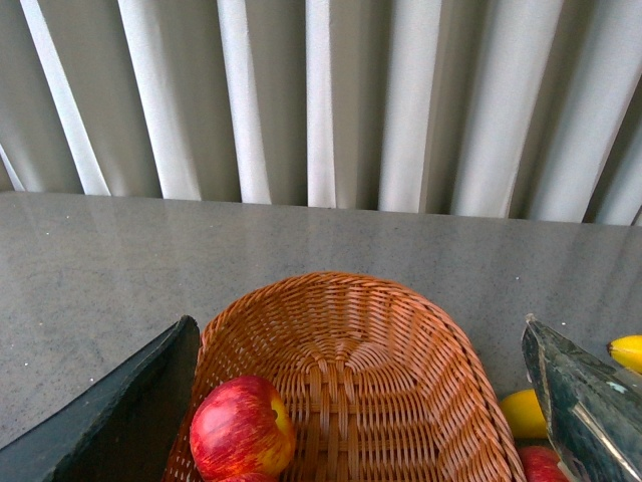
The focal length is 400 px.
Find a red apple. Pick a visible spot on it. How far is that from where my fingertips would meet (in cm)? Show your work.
Where the fingertips would meet: at (355, 331), depth ≈ 10.2 cm
Red apple: at (240, 430), depth ≈ 24.8 cm
Forward = object depth − fingertip depth = 24.8 − 10.2 = 14.6 cm
Right of the fingertips ≈ -5.9 cm
Down from the fingertips ≈ 9.2 cm
Distance = √(forward² + right² + down²) = √(14.6² + (-5.9)² + 9.2²) = 18.2 cm
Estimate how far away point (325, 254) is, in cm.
58.3
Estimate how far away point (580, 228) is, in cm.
65.4
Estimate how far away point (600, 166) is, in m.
0.611
